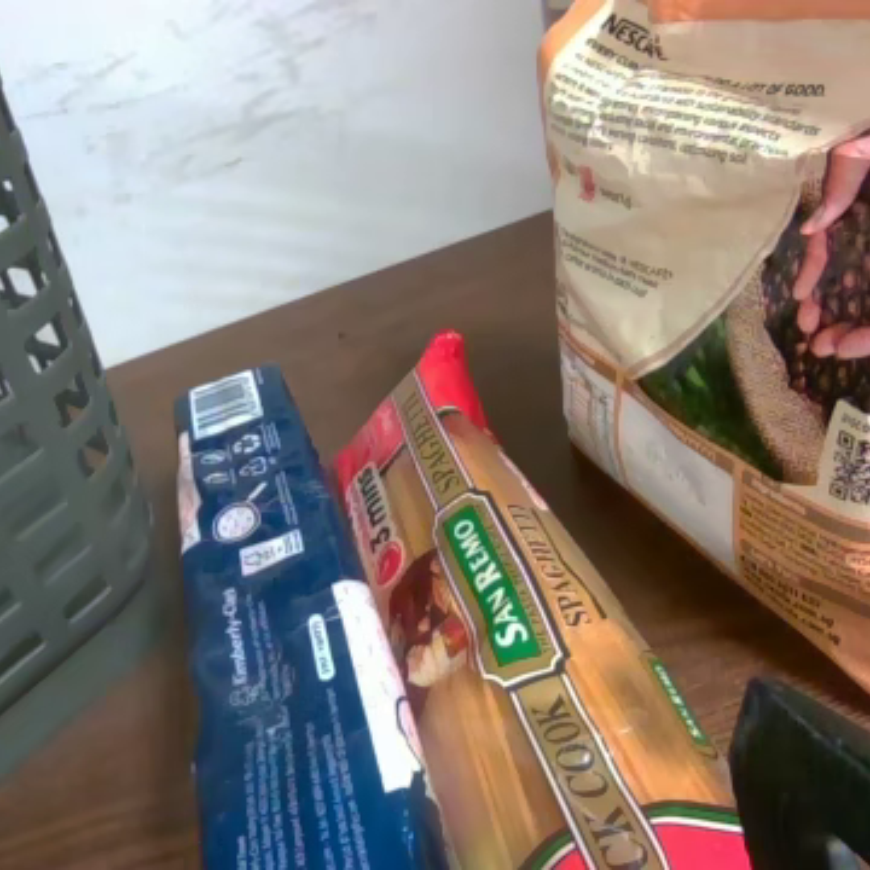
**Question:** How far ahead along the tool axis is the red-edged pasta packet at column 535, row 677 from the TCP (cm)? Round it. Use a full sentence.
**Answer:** Projected onto the approach axis, the distance from the fingertips to the red-edged pasta packet at column 535, row 677 comes to 11 centimeters.

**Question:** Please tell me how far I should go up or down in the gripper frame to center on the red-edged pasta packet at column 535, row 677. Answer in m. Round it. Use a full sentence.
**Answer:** The gripper's vertical error to the red-edged pasta packet at column 535, row 677, expressed in its own frame, is 0.09 meters down.

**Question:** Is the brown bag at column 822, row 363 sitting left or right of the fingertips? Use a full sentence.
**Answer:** To line up with the brown bag at column 822, row 363, the gripper must shift right.

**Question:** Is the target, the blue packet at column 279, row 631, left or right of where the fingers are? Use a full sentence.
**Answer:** In this image, the blue packet at column 279, row 631 sits on the gripper's left.

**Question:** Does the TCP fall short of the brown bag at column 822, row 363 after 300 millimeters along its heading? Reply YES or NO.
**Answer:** NO.

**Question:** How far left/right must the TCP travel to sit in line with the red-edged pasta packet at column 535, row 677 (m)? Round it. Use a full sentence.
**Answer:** The TCP must translate sideways to align with the red-edged pasta packet at column 535, row 677, by 0.06 meters right.

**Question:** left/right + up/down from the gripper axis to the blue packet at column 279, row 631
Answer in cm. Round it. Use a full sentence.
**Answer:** The alignment correction needed for the blue packet at column 279, row 631 in the gripper frame is 2 centimeters left and 8 centimeters down.

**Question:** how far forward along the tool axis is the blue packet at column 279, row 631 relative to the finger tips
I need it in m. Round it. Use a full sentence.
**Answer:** In the pointing direction, the distance still to close between the jaws and the blue packet at column 279, row 631 is 0.12 meters.

